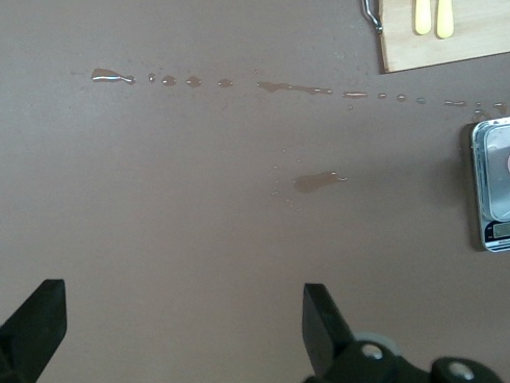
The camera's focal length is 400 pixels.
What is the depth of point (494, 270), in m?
0.636
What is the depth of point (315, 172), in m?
0.616
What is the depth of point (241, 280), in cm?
63.4
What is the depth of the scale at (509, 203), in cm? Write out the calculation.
Actual size ≈ 20.4 cm
Edges: (504, 118), (504, 250)
Size in pixels = 250 - 118 = 132 px
Depth = focal length × actual size / size in pixels = 400 × 20.4 / 132 = 61.8 cm
